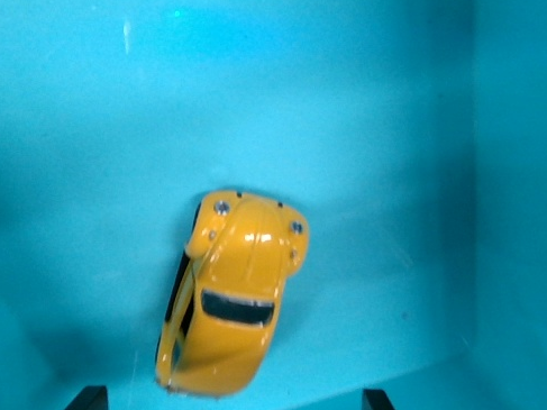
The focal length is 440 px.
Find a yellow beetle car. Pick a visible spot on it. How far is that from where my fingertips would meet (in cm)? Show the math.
Where the fingertips would meet: pixel (239, 399), depth ≈ 16.4 cm
Yellow beetle car: pixel (230, 292), depth ≈ 17.8 cm
Ahead = object depth - fingertip depth = 17.8 - 16.4 = 1.4 cm
Right of the fingertips ≈ -0.4 cm
Down from the fingertips ≈ -3.9 cm
Distance = √(ahead² + right² + down²) = √(1.4² + (-0.4)² + (-3.9)²) = 4.2 cm
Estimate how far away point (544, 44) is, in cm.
14.2
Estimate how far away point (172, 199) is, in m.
0.185
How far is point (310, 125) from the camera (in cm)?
18.0
